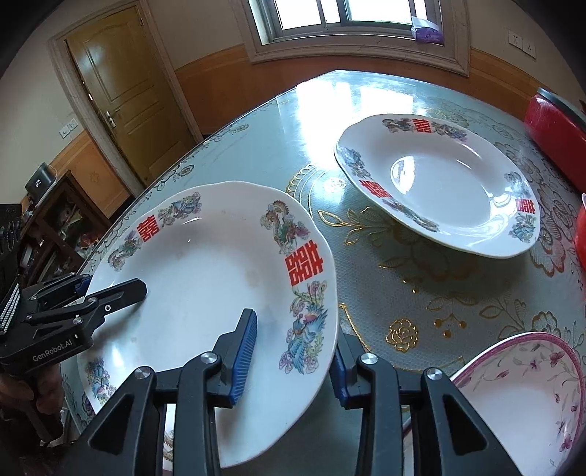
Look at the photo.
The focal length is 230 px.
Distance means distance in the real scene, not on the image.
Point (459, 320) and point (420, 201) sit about 10.4 centimetres from each other.
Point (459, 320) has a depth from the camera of 11.3 centimetres.
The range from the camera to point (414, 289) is 13.4 centimetres.
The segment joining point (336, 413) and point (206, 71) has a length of 228.9 centimetres.
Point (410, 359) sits 11.0 centimetres from the camera.
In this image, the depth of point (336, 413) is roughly 10.2 centimetres.
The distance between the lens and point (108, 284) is 15.0 centimetres.
